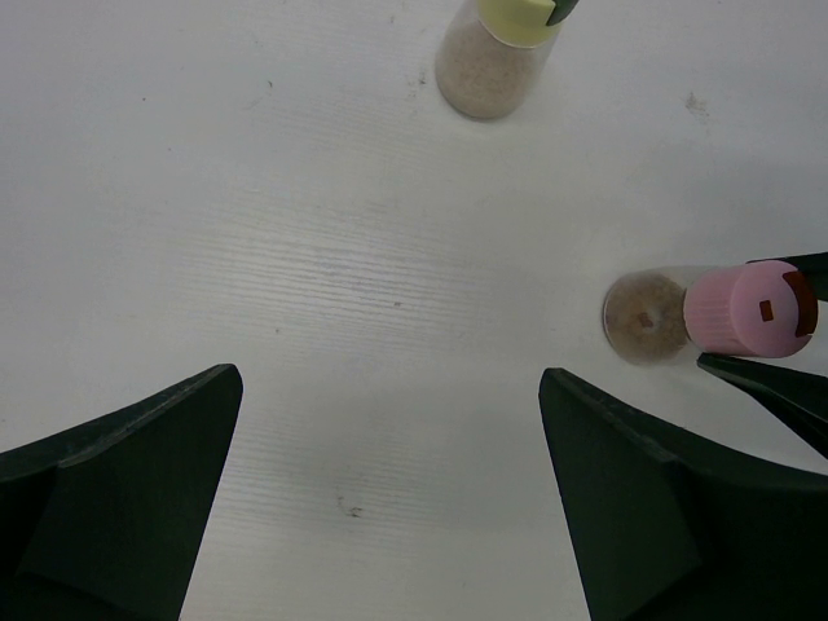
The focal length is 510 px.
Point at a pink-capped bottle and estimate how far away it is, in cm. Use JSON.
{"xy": [754, 309], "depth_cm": 23.1}
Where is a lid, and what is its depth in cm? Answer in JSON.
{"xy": [519, 22], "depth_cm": 23.9}
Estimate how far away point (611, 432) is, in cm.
9.9
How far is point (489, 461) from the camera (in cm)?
31.9
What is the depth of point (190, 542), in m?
0.12
